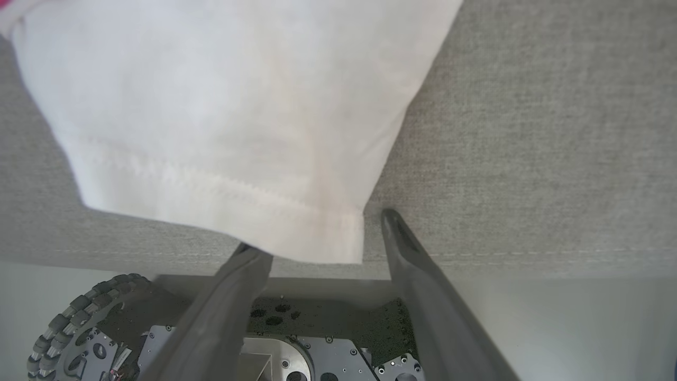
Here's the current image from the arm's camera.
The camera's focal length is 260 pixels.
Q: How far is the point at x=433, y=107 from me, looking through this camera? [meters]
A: 0.074 m.
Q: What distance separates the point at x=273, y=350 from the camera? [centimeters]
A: 30.3 cm.
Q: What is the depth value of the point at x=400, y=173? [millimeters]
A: 84 mm.
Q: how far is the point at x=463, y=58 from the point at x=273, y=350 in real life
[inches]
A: 13.5 in.
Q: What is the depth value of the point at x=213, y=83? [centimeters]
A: 6.8 cm.
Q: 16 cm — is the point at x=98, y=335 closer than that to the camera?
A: Nope.
